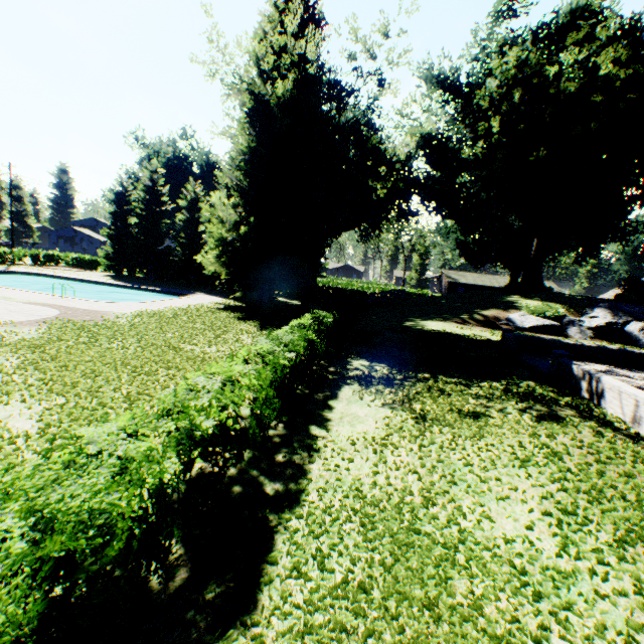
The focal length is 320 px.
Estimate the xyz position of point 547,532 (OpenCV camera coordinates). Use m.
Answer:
(3.12, 2.91, 4.44)

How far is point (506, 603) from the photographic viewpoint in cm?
349

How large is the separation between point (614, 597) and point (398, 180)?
46.3 meters

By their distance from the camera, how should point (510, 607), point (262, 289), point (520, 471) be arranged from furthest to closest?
1. point (262, 289)
2. point (520, 471)
3. point (510, 607)

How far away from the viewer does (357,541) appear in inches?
171

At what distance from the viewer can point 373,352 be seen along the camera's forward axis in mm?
16062

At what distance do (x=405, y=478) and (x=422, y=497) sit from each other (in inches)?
20.1

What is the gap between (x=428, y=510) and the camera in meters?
4.96

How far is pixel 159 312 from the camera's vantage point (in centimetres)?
1994

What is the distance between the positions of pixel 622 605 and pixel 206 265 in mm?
27531

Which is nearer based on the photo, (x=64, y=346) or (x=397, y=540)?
(x=397, y=540)

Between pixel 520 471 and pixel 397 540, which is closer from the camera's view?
pixel 397 540

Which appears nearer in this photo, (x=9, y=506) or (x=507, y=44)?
(x=9, y=506)

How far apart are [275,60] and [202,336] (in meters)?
21.2

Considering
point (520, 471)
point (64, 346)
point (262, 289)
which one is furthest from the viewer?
point (262, 289)

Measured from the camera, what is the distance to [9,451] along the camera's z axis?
570 centimetres

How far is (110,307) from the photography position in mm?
19875

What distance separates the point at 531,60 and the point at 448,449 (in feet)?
127

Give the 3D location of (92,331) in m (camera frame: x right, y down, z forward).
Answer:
(-9.90, 0.41, 13.87)

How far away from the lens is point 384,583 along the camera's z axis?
3.73 meters

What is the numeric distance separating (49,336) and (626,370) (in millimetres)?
24427

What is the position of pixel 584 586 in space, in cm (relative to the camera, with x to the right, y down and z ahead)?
(296, 298, 364)

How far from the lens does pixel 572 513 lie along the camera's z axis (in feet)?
15.2
